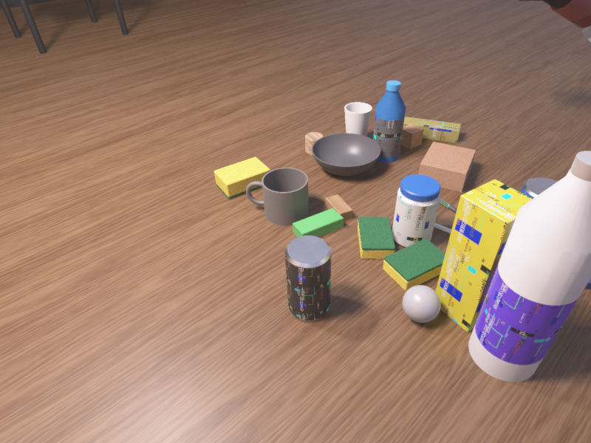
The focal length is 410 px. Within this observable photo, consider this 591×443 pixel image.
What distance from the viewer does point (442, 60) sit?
1.544m

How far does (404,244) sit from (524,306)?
11.51 inches

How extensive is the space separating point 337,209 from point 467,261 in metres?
0.309

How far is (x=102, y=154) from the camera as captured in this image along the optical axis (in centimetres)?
106.6

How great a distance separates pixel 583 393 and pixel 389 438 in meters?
0.261

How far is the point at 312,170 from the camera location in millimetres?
971

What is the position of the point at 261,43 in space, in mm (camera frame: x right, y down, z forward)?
(-149, -771, 1790)

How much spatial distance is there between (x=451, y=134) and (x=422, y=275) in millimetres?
515

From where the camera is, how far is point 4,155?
3.547 ft

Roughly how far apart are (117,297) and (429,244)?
53.4 centimetres

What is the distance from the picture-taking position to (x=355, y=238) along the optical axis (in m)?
0.778

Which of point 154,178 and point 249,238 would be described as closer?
point 249,238

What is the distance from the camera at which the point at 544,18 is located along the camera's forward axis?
1.949m

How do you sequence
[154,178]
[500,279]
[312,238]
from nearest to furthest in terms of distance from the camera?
[500,279]
[312,238]
[154,178]

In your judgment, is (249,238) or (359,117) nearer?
(249,238)

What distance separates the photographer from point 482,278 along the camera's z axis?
541mm

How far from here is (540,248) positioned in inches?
16.38

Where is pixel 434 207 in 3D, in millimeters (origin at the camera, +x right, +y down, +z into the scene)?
(232, -24, 691)

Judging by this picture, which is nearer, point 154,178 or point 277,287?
point 277,287

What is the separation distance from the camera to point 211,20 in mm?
2156

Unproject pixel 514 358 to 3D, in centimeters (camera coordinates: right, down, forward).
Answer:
(27.3, 17.1, 51.3)

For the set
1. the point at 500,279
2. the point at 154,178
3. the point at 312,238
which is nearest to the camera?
the point at 500,279

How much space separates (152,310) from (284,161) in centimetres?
49.5
